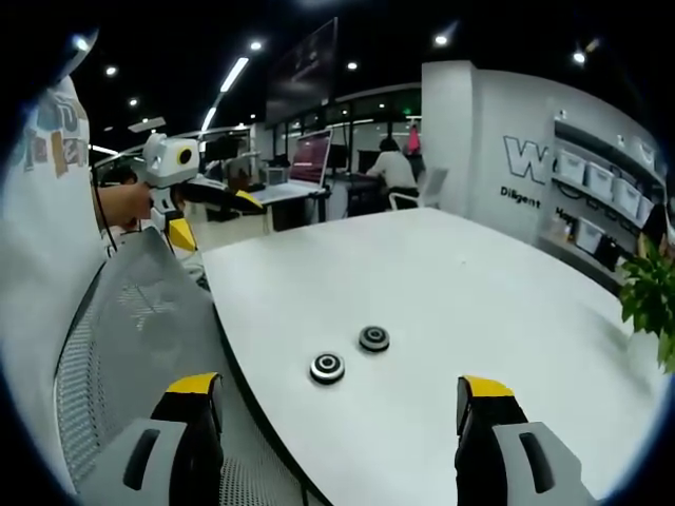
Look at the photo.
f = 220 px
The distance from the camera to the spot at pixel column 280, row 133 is 412 centimeters.
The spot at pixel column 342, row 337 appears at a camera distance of 32 centimeters.
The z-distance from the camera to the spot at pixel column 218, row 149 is 281 centimeters.
